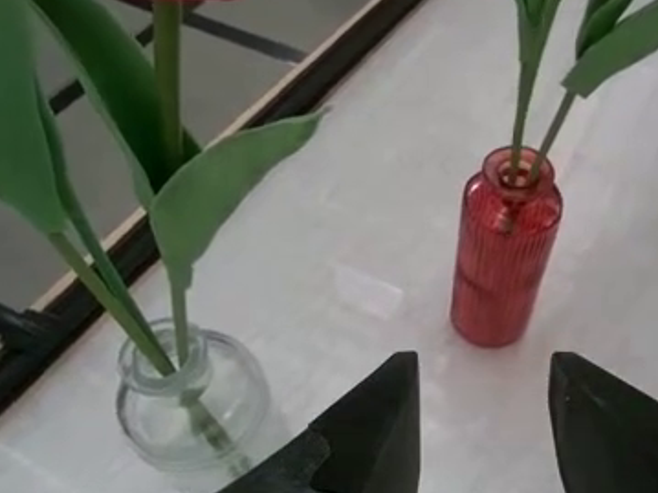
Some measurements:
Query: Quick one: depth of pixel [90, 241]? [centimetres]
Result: I'd say 21.1 centimetres.
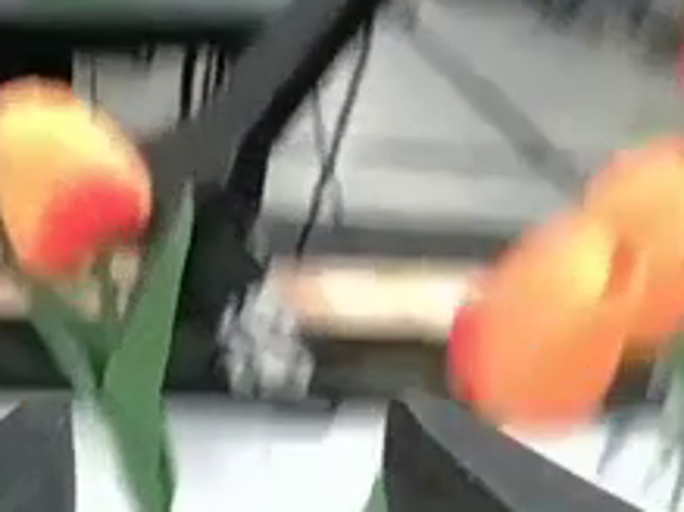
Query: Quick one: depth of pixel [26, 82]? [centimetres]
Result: I'd say 87.1 centimetres.
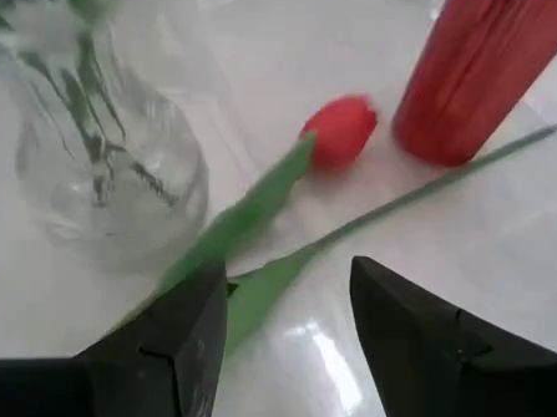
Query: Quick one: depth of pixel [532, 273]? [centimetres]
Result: I'd say 21.6 centimetres.
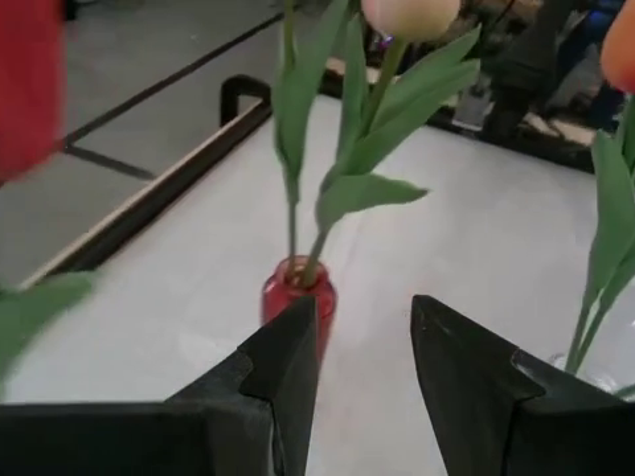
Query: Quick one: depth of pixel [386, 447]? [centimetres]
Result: I'd say 33.4 centimetres.
